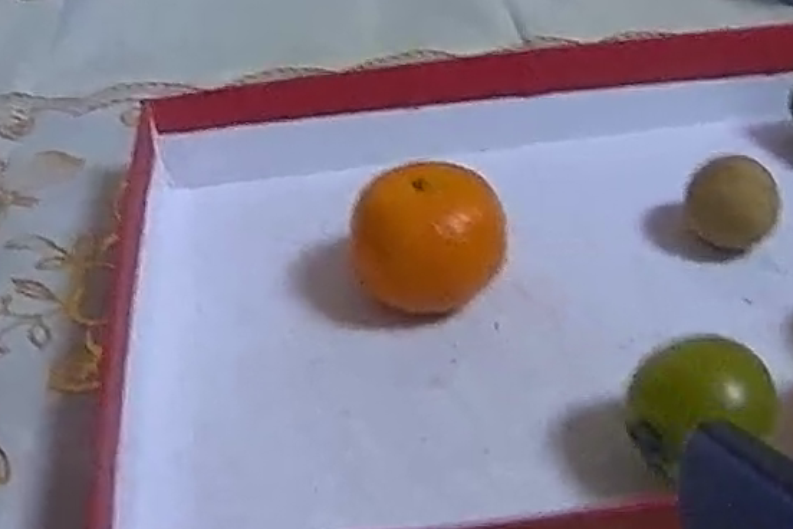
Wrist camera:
The width across the brown longan at column 730, row 201 works out to 3.1 centimeters.
The scene depth at the brown longan at column 730, row 201 is 30.0 centimeters.
